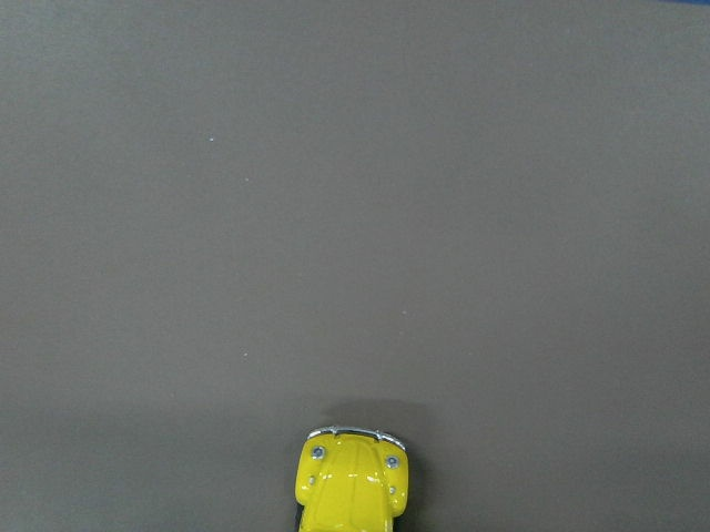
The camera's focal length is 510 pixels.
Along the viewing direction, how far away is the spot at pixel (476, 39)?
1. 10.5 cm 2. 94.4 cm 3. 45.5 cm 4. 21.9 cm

4

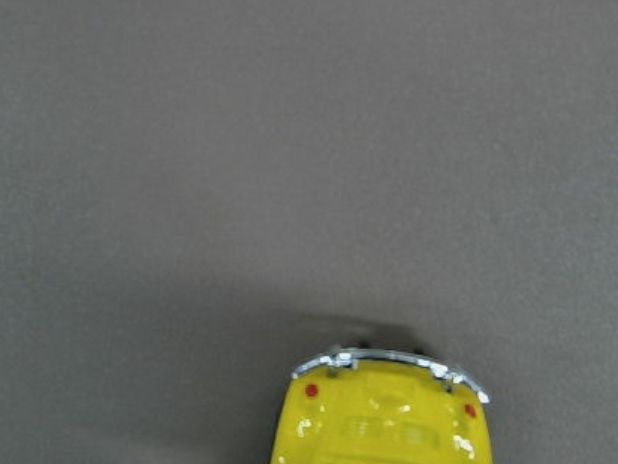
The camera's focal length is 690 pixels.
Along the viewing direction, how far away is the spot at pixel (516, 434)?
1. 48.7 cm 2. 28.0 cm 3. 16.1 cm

3

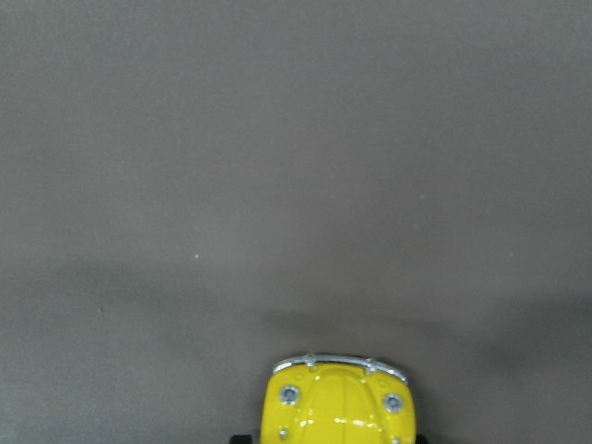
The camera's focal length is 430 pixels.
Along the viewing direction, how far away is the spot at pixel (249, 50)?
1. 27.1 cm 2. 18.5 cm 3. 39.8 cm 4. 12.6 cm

4

